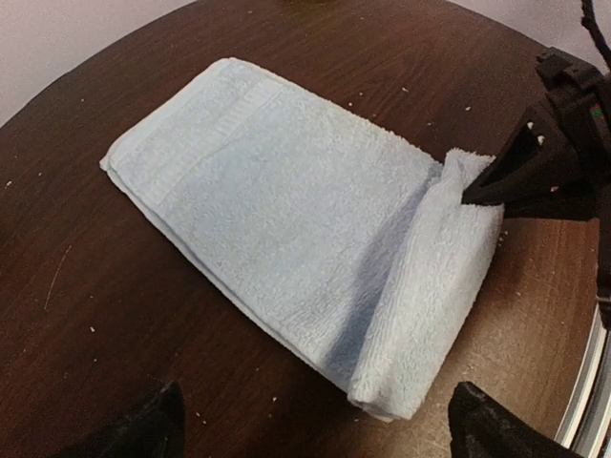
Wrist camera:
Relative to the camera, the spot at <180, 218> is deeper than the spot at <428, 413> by 5 cm.
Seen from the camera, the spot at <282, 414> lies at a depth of 16 cm.
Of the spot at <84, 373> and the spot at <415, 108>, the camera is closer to the spot at <84, 373>.
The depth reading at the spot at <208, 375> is 17 cm.
